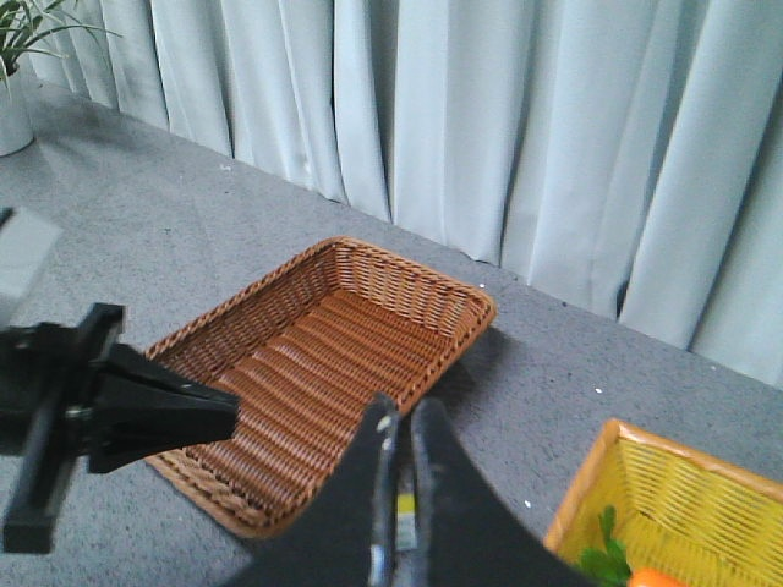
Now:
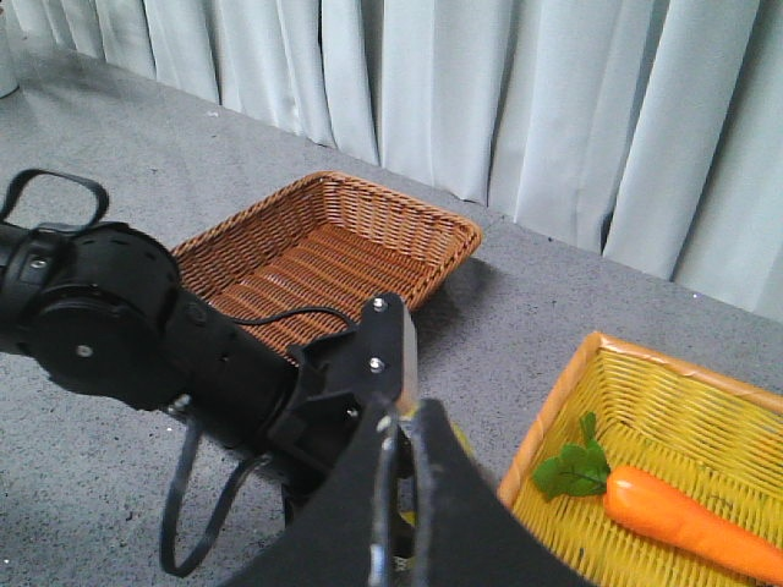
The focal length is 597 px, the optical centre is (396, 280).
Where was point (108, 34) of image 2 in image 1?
[122, 86]
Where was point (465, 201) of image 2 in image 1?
[477, 261]
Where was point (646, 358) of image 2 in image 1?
[667, 450]
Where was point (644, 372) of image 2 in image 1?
[664, 463]
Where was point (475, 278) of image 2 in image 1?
[489, 347]
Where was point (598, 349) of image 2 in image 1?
[617, 438]
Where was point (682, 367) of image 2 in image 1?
[703, 460]
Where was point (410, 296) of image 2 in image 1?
[424, 377]
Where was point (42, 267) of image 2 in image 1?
moved
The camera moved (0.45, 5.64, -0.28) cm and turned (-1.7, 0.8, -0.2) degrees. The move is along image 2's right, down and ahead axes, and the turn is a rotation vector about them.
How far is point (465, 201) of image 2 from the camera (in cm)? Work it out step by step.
In image 1: (477, 261)
Lens distortion: small
With the camera's turn undone = (477, 261) rotated by (1.7, -0.8, 0.2) degrees = (469, 244)
Disparity in y = 244 - 201 = 43 px
Pixels from centre = 244 - 280 = -36 px
Depth = (focal length * move down - pixels from centre * move ahead) / disparity = (597 * 5.64 - (-36) * (-0.28)) / 43 = (3367.08 - 10.08) / 43 = 3357 / 43 = 78.1 cm
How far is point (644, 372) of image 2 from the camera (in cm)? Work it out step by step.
In image 1: (664, 463)
Lens distortion: small
With the camera's turn undone = (664, 463) rotated by (1.7, -0.8, 0.2) degrees = (651, 444)
Disparity in y = 444 - 372 = 72 px
Pixels from centre = 444 - 280 = 164 px
Depth = (focal length * move down - pixels from centre * move ahead) / disparity = (597 * 5.64 - 164 * (-0.28)) / 72 = (3367.08 - (-45.92)) / 72 = 3413 / 72 = 47.4 cm
